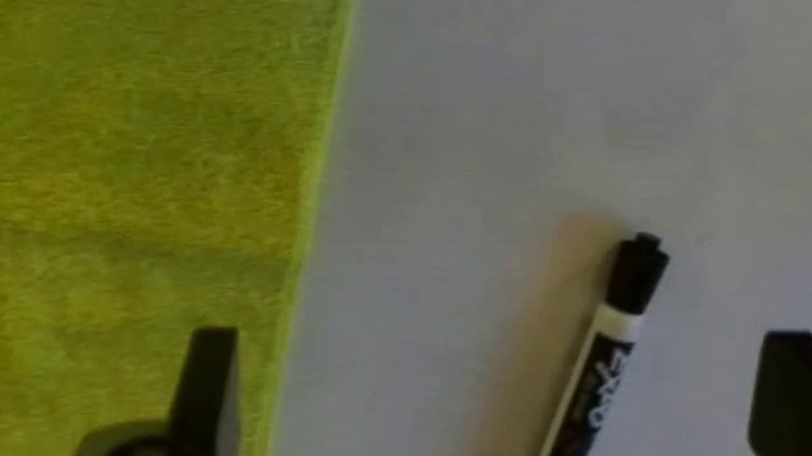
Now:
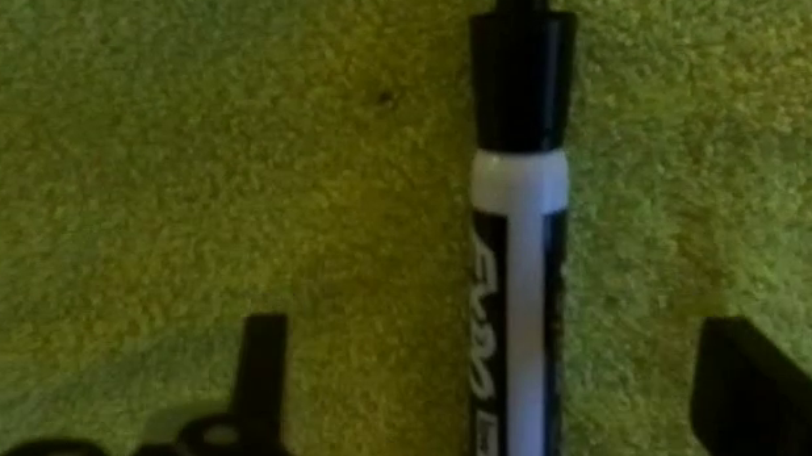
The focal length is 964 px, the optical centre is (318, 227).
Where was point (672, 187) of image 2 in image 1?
out of view
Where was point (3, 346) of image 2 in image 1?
out of view
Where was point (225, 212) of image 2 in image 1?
out of view
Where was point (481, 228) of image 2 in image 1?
moved
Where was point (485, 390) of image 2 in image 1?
moved
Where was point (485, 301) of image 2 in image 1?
moved
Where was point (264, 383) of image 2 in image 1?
on the gripper
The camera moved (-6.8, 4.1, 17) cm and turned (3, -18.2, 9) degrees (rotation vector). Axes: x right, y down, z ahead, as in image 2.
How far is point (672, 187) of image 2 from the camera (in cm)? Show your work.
Same point in image 1: out of view, so can't triangulate
Depth ~ 17.9 cm
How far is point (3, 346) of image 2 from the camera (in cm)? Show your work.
Same point in image 1: out of view, so can't triangulate
Depth ~ 21.3 cm
